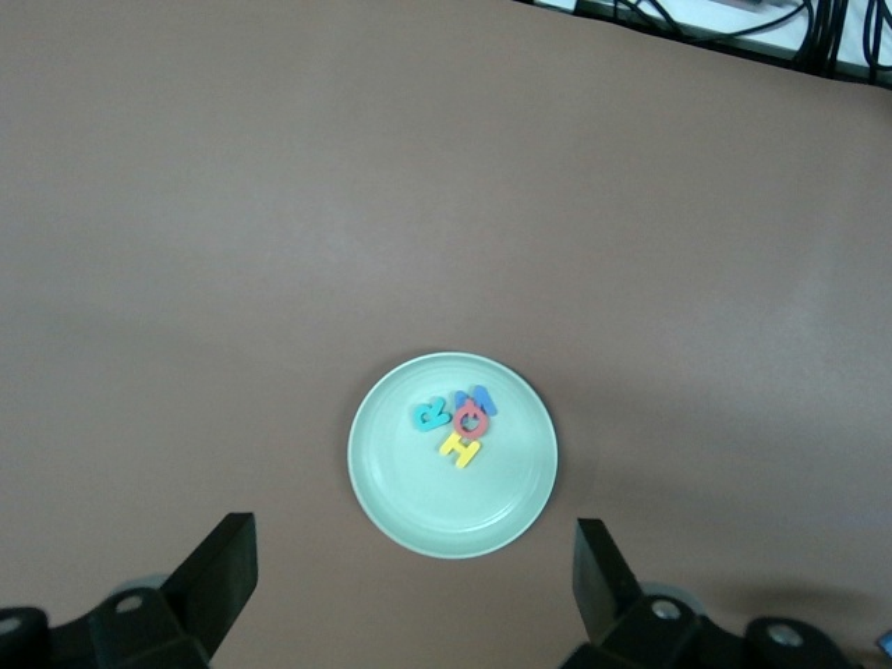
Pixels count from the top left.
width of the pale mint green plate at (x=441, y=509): 7.8 inches
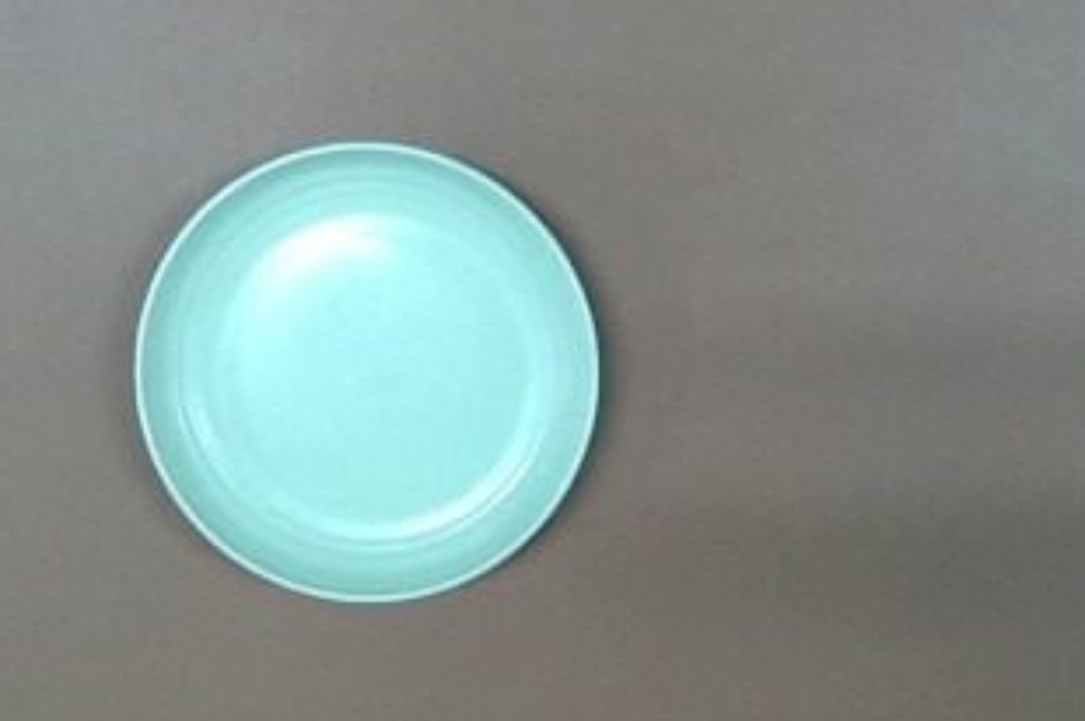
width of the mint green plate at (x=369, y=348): 7.8 inches
